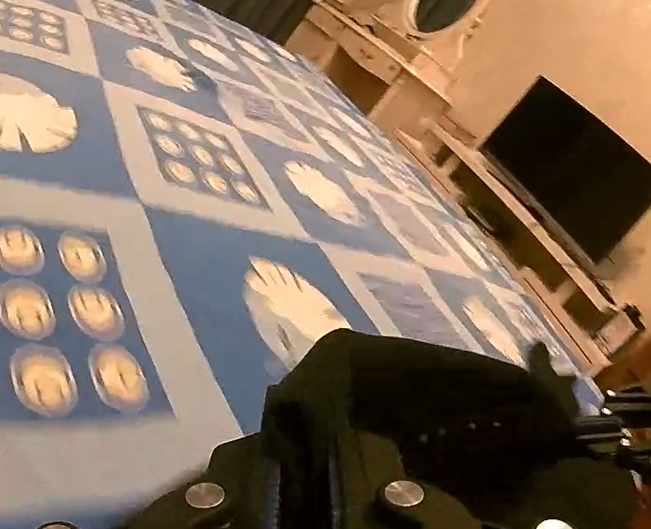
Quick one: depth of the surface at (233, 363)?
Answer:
about 32.9 centimetres
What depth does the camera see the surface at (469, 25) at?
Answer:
about 269.1 centimetres
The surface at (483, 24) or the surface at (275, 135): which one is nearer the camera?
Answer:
the surface at (275, 135)
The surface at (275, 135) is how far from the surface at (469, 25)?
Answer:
about 248.8 centimetres
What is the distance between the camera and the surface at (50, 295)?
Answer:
about 26.6 centimetres
